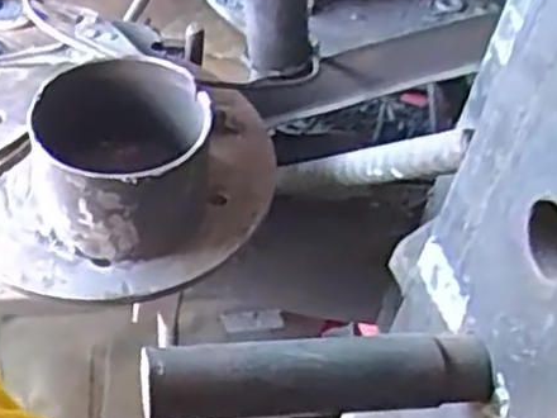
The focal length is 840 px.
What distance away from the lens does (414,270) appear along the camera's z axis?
1.649ft

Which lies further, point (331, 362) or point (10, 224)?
point (10, 224)

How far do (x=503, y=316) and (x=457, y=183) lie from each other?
0.222 ft

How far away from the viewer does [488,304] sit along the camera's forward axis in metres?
0.412

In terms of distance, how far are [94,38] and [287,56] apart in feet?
0.540

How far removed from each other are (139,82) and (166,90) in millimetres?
18

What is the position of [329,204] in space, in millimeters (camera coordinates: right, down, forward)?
(36, -4, 661)

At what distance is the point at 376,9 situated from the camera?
824 mm

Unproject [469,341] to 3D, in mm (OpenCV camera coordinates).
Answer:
(86, 61, 428)

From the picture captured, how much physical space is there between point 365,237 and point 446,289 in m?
0.207

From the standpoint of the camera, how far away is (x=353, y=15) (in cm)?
81.3

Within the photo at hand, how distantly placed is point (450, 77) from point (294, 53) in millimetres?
120

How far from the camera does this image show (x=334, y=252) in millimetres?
670

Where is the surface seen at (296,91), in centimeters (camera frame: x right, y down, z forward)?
(1.3, -9.5, 69.3)

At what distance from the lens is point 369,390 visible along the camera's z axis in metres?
0.403

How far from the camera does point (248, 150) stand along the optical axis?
0.596 m

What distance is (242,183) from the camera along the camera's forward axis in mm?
585

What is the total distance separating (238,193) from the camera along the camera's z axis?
58.3 centimetres

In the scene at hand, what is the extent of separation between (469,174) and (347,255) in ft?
0.845

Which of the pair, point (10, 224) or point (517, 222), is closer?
point (517, 222)
